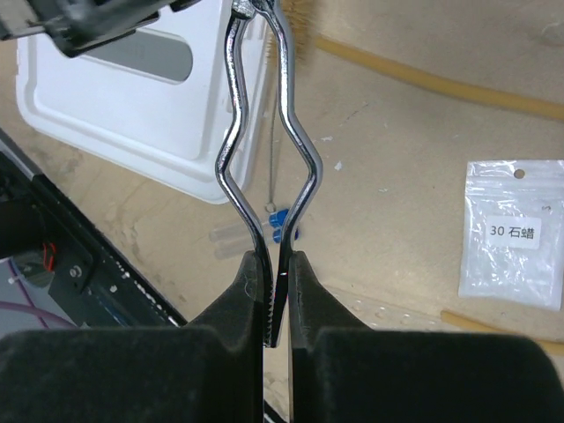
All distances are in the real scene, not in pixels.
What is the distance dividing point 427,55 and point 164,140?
0.717ft

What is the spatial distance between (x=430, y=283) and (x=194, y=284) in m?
0.221

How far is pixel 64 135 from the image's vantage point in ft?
1.267

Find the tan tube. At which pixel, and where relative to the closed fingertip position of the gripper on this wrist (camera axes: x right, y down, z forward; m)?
[447, 88], offset (0.106, -0.095, 0.093)

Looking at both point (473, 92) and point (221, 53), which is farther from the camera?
point (221, 53)

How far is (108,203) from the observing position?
0.406 metres

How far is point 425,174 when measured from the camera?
0.852ft

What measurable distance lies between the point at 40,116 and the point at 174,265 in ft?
0.691

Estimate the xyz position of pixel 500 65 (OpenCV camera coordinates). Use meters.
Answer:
(0.129, -0.087, 0.227)

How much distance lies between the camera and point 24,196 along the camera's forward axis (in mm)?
443

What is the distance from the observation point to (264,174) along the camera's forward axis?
1.031 ft

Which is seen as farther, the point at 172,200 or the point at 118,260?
the point at 118,260

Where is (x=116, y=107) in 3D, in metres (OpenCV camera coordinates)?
(-0.151, -0.095, 0.349)

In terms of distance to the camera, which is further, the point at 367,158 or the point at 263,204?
the point at 263,204

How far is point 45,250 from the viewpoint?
0.450m

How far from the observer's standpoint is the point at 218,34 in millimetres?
289

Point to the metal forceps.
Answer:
(231,159)

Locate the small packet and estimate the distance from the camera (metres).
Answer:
(517, 233), 0.240 metres

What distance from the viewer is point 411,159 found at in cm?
26.1

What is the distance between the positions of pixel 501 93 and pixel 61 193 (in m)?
0.449
